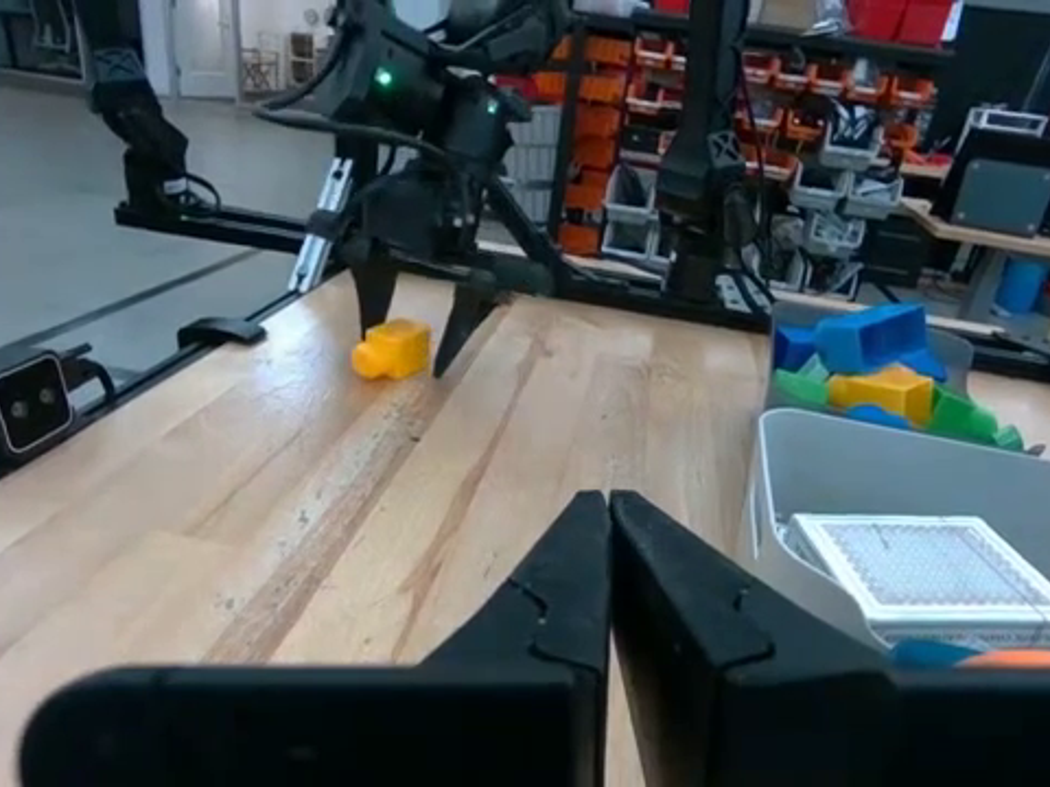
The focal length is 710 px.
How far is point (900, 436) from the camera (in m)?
0.352
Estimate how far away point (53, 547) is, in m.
0.324
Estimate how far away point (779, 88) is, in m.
2.206
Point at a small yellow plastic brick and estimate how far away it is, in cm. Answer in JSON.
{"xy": [392, 353], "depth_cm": 51.4}
